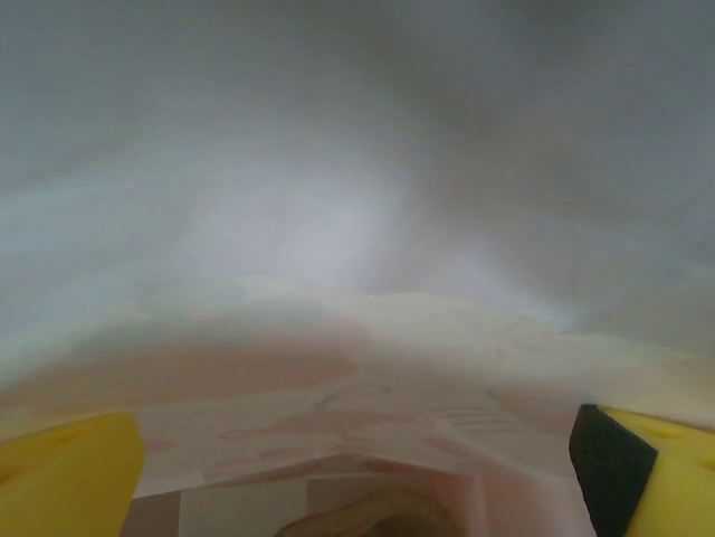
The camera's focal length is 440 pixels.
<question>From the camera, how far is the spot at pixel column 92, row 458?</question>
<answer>About 7.7 centimetres</answer>
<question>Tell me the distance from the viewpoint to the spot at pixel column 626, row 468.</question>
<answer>About 7.6 centimetres</answer>
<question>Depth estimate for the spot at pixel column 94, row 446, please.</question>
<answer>About 7.8 centimetres</answer>
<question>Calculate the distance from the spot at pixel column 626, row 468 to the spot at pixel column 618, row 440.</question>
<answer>About 0.5 centimetres</answer>
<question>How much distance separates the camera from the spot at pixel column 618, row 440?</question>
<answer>About 7.8 centimetres</answer>
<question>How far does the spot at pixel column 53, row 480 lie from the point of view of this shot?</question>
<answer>About 6.7 centimetres</answer>
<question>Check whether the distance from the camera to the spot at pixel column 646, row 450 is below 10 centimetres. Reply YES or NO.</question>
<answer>YES</answer>
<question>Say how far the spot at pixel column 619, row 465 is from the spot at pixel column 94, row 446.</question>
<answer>About 9.4 centimetres</answer>
